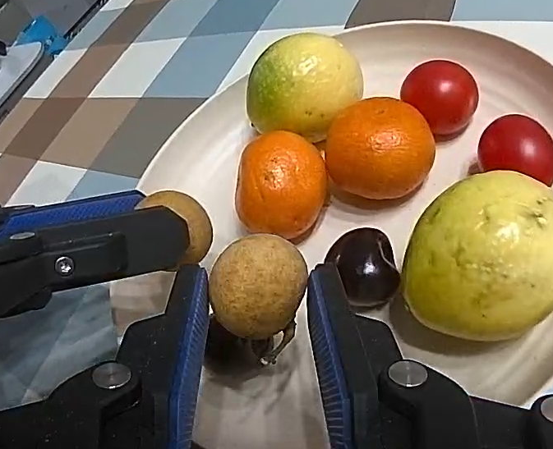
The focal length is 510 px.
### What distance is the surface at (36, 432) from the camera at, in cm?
7.2

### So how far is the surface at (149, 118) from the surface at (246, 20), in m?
0.100

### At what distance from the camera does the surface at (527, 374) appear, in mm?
129

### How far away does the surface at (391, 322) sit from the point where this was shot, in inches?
6.6

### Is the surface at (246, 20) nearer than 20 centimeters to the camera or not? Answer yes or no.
no

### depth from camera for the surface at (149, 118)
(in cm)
30.7

